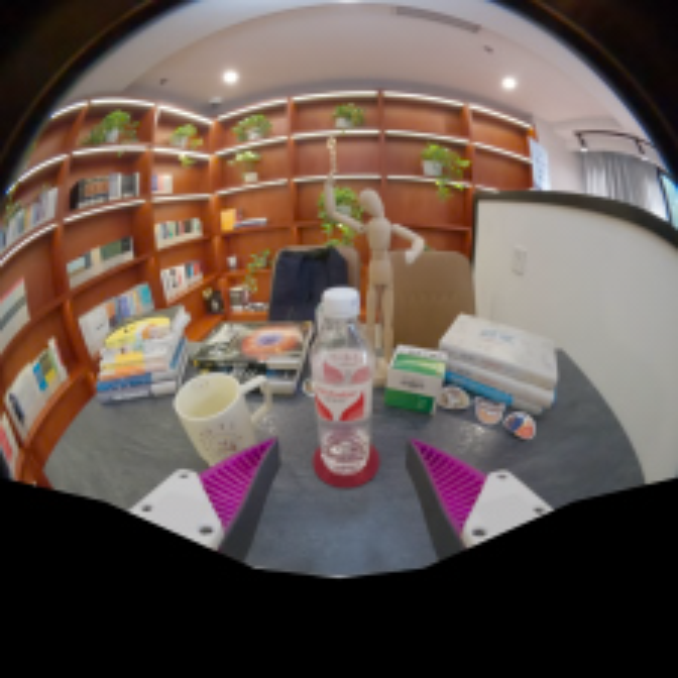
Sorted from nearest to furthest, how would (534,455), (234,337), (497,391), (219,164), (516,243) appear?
(534,455) → (497,391) → (234,337) → (516,243) → (219,164)

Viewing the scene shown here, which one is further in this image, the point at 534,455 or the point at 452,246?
the point at 452,246

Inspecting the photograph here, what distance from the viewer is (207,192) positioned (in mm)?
2054

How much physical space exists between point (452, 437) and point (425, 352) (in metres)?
0.145

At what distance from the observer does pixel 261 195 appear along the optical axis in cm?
216.3

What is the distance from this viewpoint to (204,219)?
87.42 inches

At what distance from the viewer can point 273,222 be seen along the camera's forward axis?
7.480 ft

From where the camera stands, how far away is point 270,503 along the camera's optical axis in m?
0.267

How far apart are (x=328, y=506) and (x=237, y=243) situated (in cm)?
263.1

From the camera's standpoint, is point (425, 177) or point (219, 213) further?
point (219, 213)

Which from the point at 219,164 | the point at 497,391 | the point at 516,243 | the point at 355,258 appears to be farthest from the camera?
the point at 219,164

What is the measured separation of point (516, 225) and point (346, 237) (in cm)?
148.5

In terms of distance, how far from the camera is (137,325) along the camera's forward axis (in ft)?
1.615

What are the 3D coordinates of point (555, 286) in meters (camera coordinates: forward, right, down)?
(0.558, 0.622, -0.150)

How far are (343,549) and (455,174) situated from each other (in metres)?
2.390

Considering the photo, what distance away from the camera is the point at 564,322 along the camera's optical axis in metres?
0.523

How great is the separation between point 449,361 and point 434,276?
0.684m

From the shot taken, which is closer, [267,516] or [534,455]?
[267,516]

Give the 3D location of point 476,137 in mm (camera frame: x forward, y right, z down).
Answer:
(1642, 1273, -1866)

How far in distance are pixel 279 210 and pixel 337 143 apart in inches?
32.62

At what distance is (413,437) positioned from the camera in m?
0.359

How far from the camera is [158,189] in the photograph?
55.99 inches

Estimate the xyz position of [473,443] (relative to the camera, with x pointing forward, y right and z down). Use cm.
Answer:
(33.3, 19.8, 15.6)
